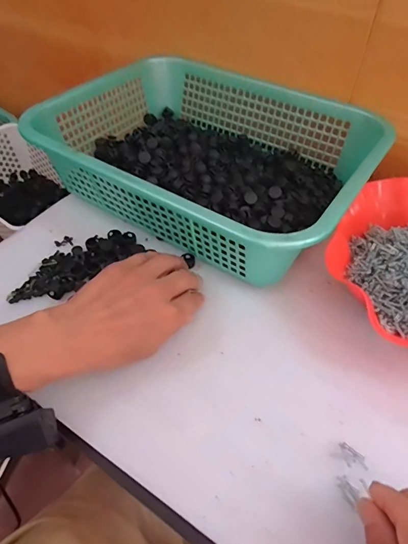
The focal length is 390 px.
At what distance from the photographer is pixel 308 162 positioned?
0.568m

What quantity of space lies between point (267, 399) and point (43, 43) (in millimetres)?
1315

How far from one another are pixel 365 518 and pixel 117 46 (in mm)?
1464

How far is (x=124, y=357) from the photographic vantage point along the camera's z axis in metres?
0.339

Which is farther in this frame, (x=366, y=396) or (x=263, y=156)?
(x=263, y=156)

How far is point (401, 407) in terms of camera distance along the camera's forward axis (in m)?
0.345

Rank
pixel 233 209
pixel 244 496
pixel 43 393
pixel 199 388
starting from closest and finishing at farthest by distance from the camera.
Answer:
pixel 244 496
pixel 43 393
pixel 199 388
pixel 233 209

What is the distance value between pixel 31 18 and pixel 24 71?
0.172m

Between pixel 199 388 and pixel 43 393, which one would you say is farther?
pixel 199 388

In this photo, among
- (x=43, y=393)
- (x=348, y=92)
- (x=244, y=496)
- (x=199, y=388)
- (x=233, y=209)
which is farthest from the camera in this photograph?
(x=348, y=92)

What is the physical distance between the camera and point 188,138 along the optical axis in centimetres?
58.0

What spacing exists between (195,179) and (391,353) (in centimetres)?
30.6

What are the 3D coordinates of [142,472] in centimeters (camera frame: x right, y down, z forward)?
(-4.9, 16.1, 31.2)

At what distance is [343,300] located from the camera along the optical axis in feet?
1.388

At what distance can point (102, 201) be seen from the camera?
1.603 feet

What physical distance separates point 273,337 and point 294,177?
233 millimetres

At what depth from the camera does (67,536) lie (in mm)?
409

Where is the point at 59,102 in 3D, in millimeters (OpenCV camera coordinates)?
(-187, -220, 505)

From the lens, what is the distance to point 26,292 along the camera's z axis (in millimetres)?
424

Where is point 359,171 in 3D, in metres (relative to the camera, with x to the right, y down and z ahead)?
(0.161, -0.104, 0.403)

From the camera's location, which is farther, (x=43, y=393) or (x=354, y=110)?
(x=354, y=110)

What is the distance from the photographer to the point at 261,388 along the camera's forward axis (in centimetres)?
35.8

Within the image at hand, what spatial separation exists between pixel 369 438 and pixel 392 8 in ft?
1.537
